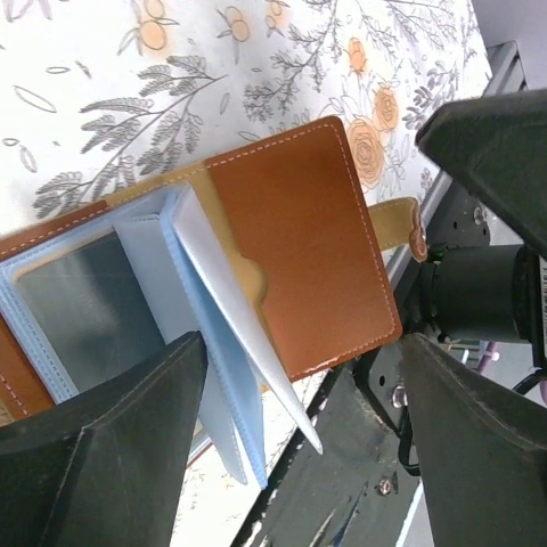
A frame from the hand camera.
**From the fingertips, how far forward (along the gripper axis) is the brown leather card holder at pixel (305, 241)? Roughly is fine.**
6 centimetres

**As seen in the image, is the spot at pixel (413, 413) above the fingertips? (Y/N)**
N

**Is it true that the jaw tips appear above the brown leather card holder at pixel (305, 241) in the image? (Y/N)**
N

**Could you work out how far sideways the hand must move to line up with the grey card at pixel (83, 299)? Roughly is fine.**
7 centimetres left

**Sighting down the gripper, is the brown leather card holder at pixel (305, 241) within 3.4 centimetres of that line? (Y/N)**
Y

